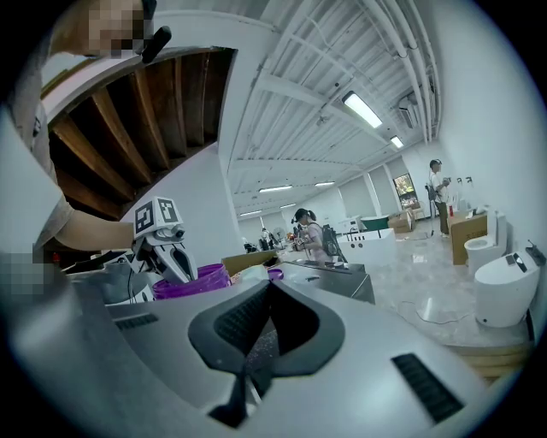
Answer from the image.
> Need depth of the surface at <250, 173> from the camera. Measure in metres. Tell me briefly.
The surface at <250, 173> is at a depth of 3.123 m.
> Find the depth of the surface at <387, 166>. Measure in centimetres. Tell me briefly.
The camera sees the surface at <387, 166> at a depth of 367.1 cm.
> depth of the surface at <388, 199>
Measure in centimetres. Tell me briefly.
The range from the camera to the surface at <388, 199> is 387.8 cm.
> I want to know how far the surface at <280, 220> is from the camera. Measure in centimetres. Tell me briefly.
In camera coordinates, the surface at <280, 220> has a depth of 526.1 cm.
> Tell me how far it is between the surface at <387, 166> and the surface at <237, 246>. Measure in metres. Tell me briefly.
The estimated distance from the surface at <237, 246> to the surface at <387, 166> is 5.564 m.
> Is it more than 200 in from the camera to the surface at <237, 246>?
No
